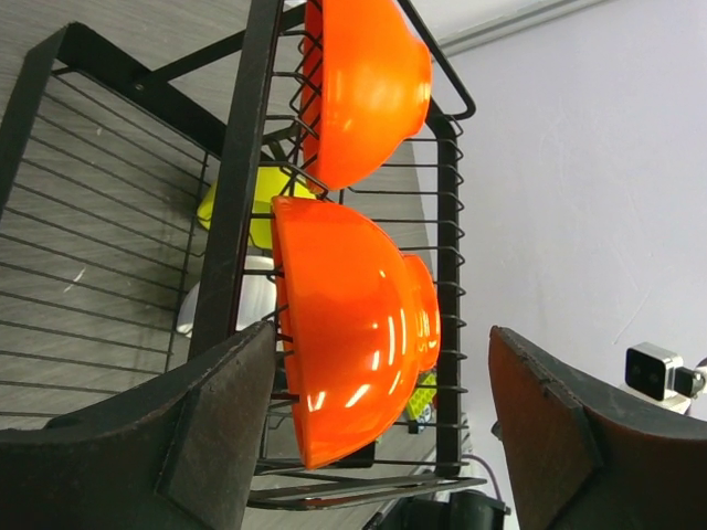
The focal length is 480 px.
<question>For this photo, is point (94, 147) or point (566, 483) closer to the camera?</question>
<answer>Point (566, 483).</answer>
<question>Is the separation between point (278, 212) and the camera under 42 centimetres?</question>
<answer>Yep.</answer>
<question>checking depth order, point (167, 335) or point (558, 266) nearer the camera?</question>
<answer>Point (167, 335).</answer>
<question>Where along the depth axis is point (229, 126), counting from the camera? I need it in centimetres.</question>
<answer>Around 20.0 centimetres.</answer>
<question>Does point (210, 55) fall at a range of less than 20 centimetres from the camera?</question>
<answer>Nope.</answer>
